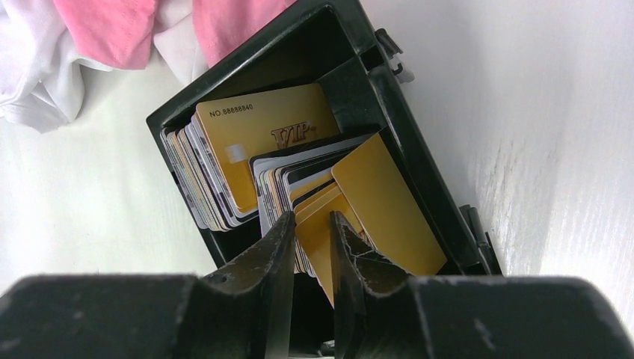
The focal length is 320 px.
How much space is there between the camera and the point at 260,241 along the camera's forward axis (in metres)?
0.10

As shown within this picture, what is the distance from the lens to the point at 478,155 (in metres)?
0.18

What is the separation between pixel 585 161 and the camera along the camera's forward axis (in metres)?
0.17

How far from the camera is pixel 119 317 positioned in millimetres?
31

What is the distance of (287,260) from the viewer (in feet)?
0.33

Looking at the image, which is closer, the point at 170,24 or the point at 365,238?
the point at 365,238

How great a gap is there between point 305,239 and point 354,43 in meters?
0.08

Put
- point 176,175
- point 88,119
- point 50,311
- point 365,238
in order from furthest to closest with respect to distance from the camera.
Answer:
point 88,119 > point 176,175 > point 365,238 > point 50,311

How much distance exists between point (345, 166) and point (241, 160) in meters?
0.05

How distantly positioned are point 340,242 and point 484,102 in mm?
128

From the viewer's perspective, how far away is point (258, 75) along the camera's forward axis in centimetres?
15.5

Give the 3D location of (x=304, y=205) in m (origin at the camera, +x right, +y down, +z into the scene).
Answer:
(-0.004, 0.010, 0.136)

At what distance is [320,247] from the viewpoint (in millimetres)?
135

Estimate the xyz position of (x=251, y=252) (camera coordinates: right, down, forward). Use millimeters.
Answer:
(-19, 21, 95)

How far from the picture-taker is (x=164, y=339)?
0.098ft

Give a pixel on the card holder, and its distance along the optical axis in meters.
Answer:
[422,164], 0.124 meters

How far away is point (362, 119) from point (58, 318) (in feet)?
0.61
